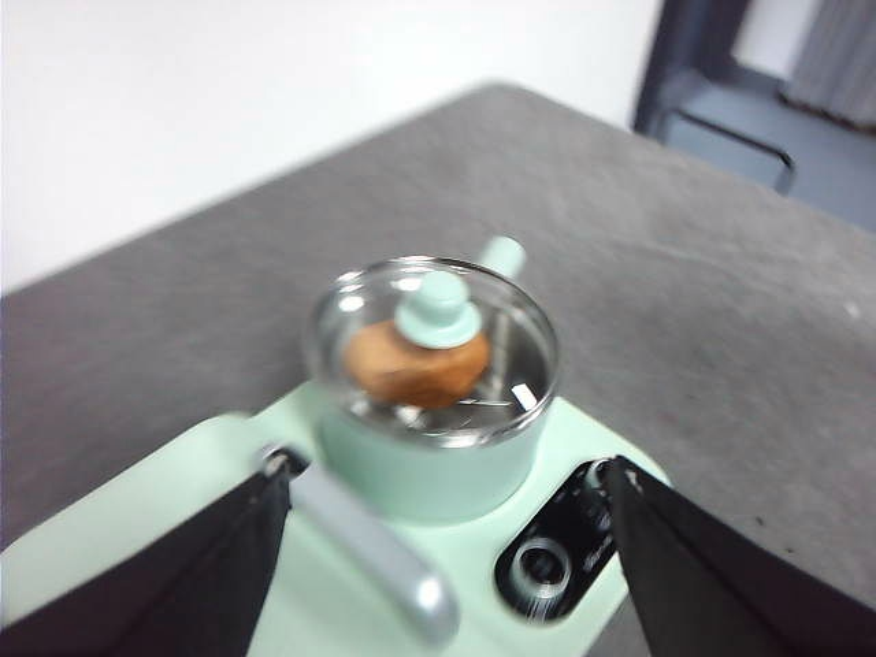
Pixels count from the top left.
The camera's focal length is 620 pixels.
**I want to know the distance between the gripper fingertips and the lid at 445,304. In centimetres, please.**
roughly 23.6 centimetres

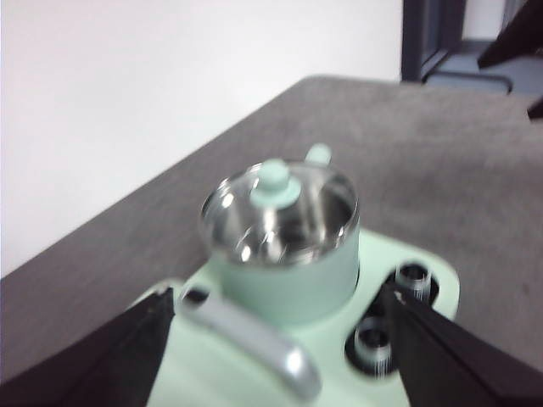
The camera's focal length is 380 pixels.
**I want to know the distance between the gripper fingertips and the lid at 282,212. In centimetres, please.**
roughly 25.6 centimetres

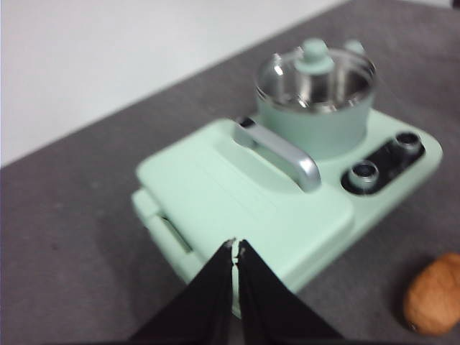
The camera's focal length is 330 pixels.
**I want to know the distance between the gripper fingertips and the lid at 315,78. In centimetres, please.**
roughly 36.1 centimetres

